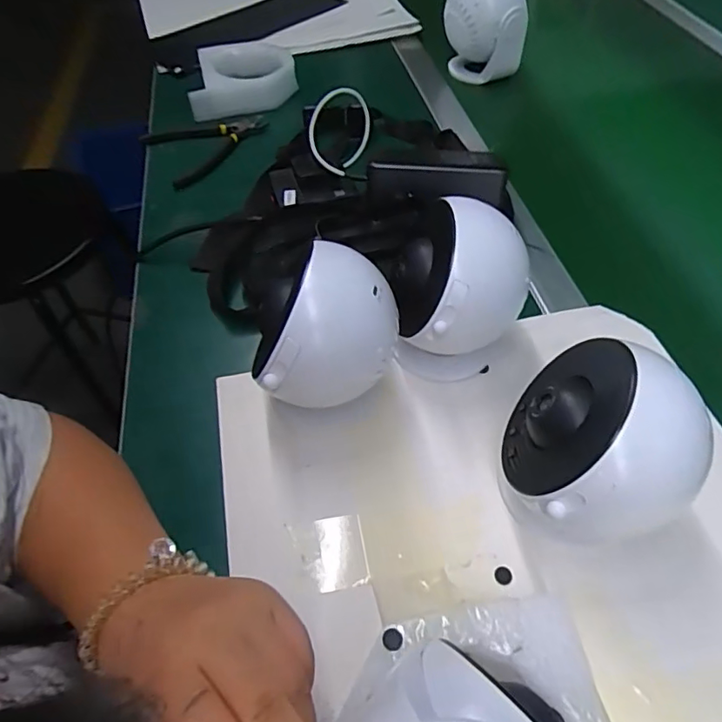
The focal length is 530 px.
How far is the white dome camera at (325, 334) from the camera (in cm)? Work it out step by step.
Opposite edges: (365, 256), (288, 404)
Actual size across the line of sight ≈ 11.0 cm
Size in the image = √((365 − 288)² + (404 − 256)²) = 167 px
Depth = focal length × actual size ÷ size in the image = 530 × 11.0 ÷ 167 = 34.9 cm
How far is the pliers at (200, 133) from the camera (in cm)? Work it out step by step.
Opposite edges: (143, 145), (267, 124)
Actual size across the line of sight ≈ 14.8 cm
Size in the image = √((267 − 143)² + (145 − 124)²) = 126 px
Depth = focal length × actual size ÷ size in the image = 530 × 14.8 ÷ 126 = 62.3 cm
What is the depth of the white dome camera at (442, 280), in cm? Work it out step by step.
Opposite edges: (456, 197), (457, 366)
Actual size across the line of sight ≈ 12.1 cm
Size in the image = √((457 − 456)² + (366 − 197)²) = 169 px
Depth = focal length × actual size ÷ size in the image = 530 × 12.1 ÷ 169 = 37.9 cm
